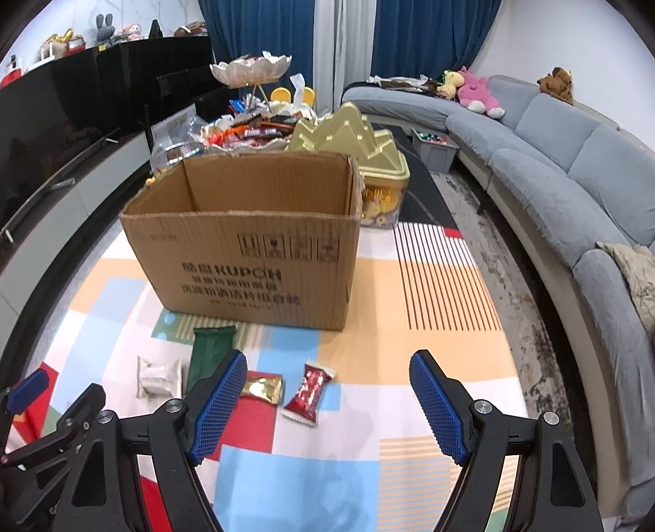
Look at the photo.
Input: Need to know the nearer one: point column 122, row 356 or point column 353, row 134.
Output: point column 122, row 356
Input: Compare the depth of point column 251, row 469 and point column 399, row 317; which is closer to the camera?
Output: point column 251, row 469
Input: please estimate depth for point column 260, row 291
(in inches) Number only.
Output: 9.9
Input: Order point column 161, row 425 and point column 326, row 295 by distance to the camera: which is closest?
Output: point column 161, row 425
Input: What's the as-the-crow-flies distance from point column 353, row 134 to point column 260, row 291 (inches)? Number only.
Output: 10.3
